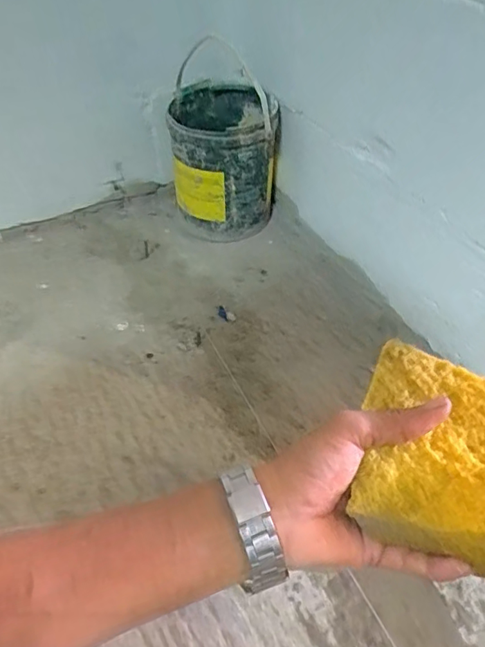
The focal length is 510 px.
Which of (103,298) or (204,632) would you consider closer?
(204,632)

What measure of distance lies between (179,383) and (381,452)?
393 mm

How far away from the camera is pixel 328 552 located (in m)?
0.280

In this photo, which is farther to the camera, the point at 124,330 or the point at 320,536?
the point at 124,330

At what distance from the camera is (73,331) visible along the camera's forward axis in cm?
72.1

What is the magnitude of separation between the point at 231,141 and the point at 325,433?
548mm

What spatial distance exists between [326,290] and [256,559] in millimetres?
538

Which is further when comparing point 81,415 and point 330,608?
point 81,415

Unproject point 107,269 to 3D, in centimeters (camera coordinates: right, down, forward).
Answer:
(-21.7, -8.7, 81.3)

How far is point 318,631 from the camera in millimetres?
458

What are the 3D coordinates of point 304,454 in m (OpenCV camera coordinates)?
(0.034, 0.073, 0.281)

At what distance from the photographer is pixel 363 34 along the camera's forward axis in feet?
2.483

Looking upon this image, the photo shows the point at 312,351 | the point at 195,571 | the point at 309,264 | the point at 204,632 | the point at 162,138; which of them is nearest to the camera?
the point at 195,571

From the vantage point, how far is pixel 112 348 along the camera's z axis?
27.17 inches

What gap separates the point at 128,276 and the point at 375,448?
58.3cm

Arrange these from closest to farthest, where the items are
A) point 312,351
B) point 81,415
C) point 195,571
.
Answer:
point 195,571, point 81,415, point 312,351

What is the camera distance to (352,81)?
0.805 m

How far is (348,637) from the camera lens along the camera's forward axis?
1.489 ft

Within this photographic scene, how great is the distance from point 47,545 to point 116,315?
498 millimetres

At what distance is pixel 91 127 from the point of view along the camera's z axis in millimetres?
734

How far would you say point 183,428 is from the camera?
60.7 centimetres

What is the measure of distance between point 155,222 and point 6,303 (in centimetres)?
28.1

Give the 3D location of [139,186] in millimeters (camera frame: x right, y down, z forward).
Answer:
(-188, -249, 922)
